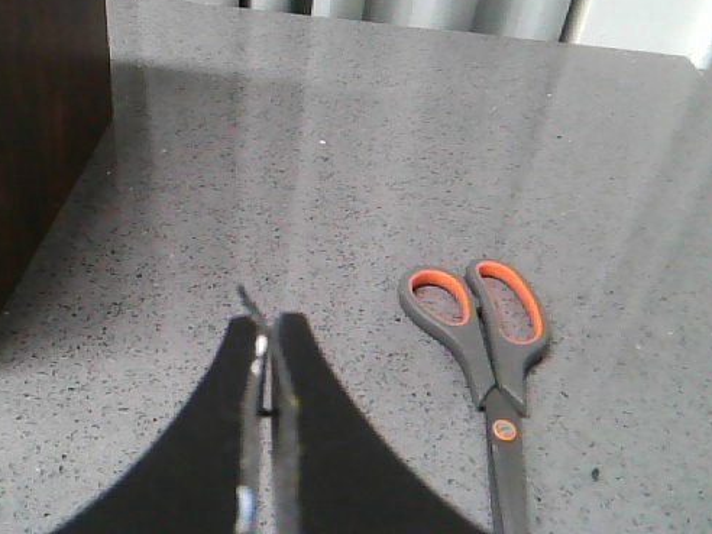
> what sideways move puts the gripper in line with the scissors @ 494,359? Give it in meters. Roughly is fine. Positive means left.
-0.11
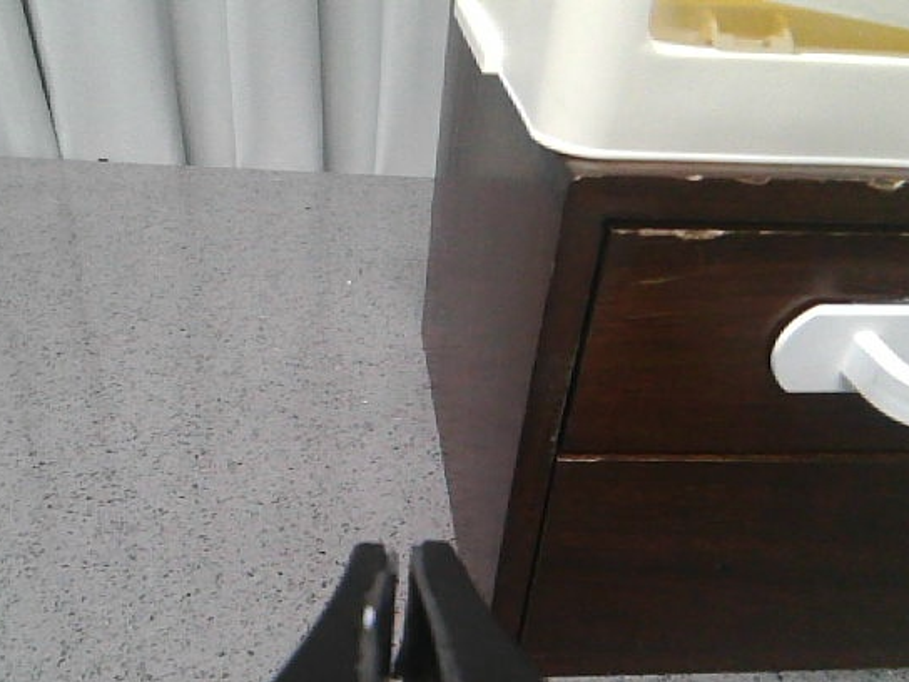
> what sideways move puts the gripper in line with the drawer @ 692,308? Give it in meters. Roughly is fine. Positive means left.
-0.08
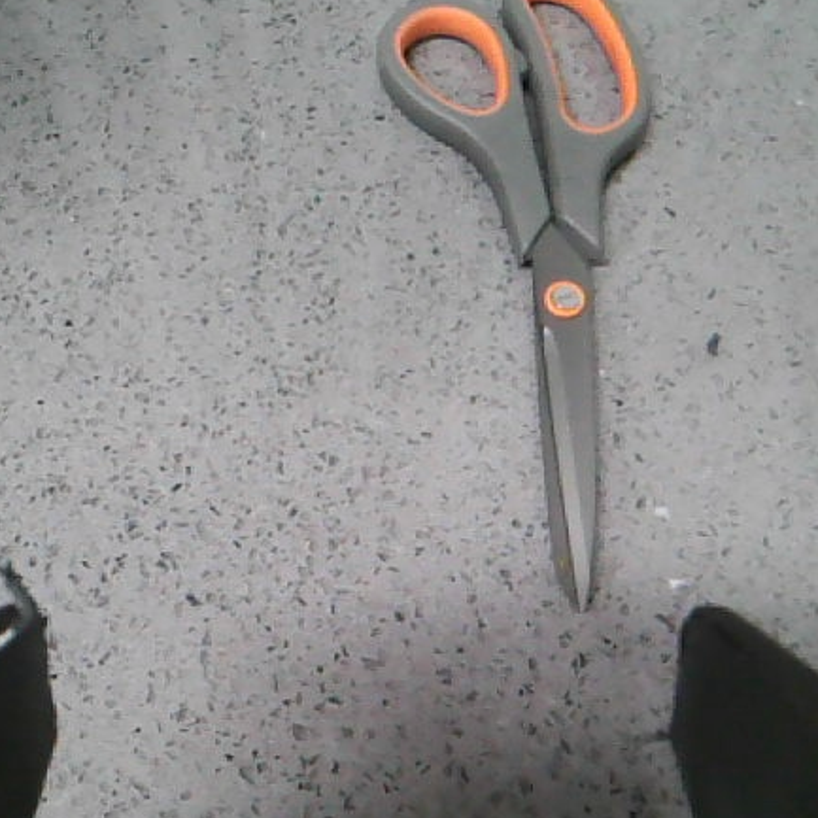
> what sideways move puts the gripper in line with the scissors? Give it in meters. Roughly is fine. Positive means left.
-0.05
